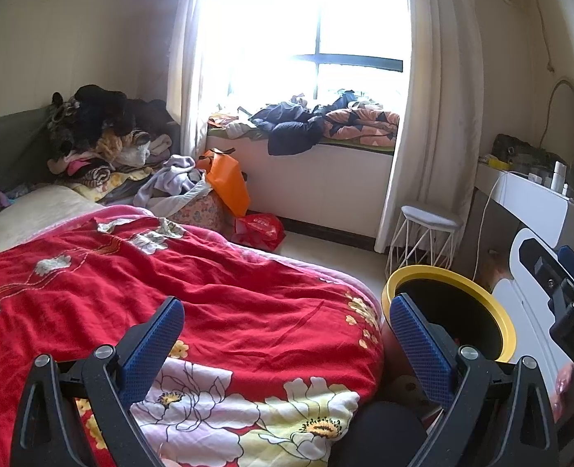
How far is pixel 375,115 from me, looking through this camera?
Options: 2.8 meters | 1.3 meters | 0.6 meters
1.3 meters
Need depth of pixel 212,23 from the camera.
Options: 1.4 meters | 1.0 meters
1.4 meters
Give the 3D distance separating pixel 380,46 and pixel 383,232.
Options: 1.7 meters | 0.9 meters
1.7 meters
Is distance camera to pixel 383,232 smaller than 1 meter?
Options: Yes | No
No
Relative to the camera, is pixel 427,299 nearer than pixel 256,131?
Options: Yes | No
Yes
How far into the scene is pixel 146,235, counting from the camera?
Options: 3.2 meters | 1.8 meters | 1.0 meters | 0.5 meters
0.5 meters
